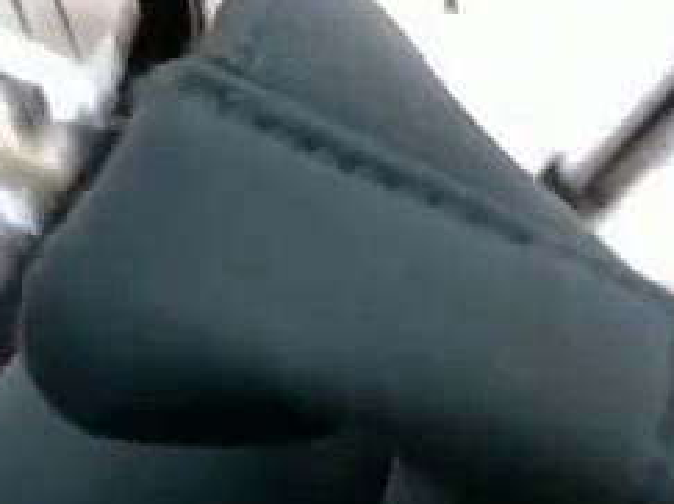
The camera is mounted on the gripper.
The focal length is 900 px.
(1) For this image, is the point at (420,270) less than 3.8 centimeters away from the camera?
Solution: no
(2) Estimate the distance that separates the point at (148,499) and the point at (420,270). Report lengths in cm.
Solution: 4 centimeters or so.
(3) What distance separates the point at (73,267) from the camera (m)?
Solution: Maybe 0.07 meters.
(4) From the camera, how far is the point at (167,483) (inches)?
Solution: That's 4 inches.
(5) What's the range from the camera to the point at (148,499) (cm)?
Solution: Estimated at 9 centimeters.
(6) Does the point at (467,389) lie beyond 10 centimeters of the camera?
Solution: no
